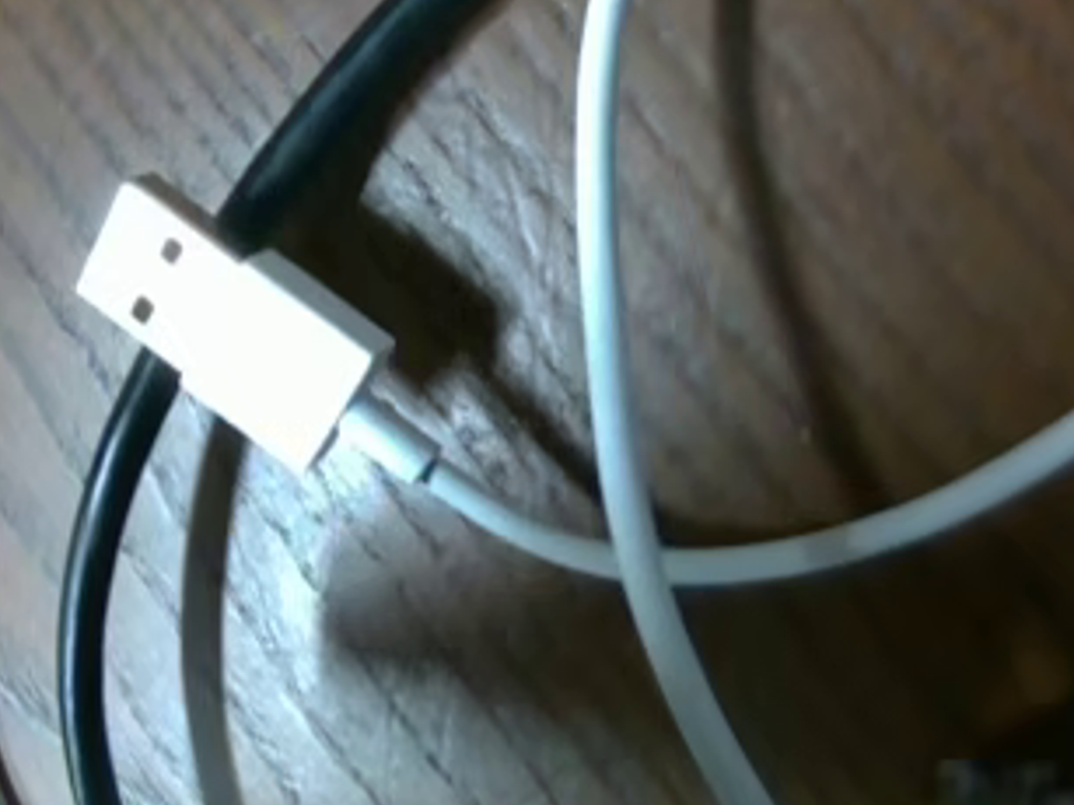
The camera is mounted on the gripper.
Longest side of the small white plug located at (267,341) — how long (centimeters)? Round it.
About 3 centimeters
